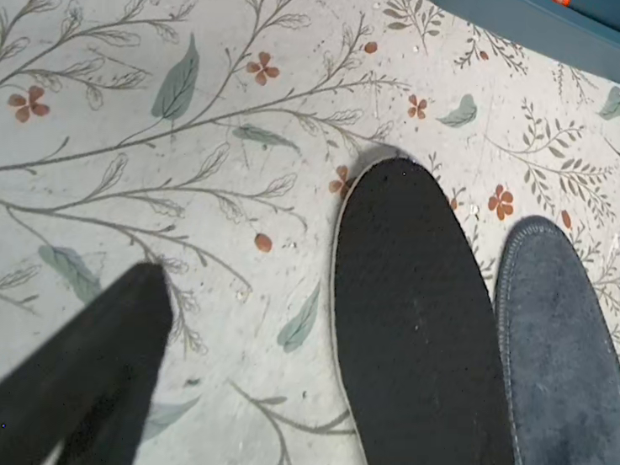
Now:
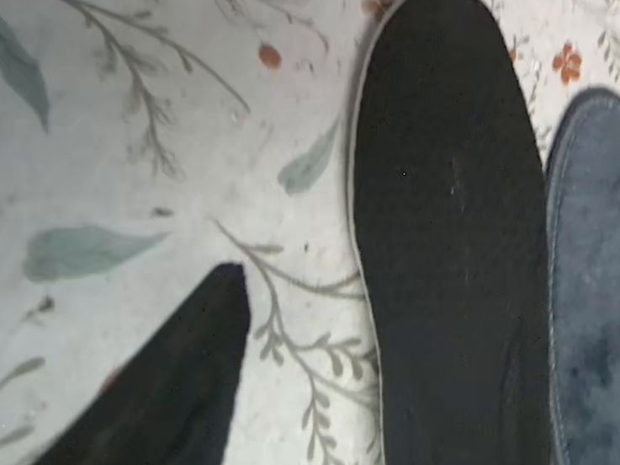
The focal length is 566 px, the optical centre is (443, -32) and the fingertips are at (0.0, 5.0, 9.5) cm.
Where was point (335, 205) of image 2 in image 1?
[323, 356]
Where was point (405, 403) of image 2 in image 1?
out of view
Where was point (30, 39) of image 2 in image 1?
[93, 261]
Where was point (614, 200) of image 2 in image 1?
[555, 313]
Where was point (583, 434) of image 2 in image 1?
out of view
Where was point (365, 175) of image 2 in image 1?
[344, 326]
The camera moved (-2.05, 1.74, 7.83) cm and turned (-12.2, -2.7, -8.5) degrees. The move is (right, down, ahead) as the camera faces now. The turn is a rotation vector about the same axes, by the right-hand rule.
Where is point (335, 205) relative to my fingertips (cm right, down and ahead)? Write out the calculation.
In image 1: (323, 356)
Lens distortion: small, but non-square pixels can throw off triangulation
Depth by eye ≈ 18.0 cm
Right of the camera ≈ -3.4 cm
Down from the camera ≈ 7.1 cm
Offset = (right, down, depth) - fingertips = (-3.4, 7.1, 18.0) - (0.0, 5.0, 9.5) = (-3.4, 2.1, 8.5) cm
Between the fingers? no
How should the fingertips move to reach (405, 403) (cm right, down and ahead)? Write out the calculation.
In image 1: out of view, so can't triangulate
Depth by eye ≈ 18.0 cm
Right of the camera ≈ -1.2 cm
Down from the camera ≈ 12.9 cm
Offset = (right, down, depth) - fingertips = (-1.2, 12.9, 18.0) - (0.0, 5.0, 9.5) = (-1.2, 7.9, 8.5) cm
Between the fingers? no
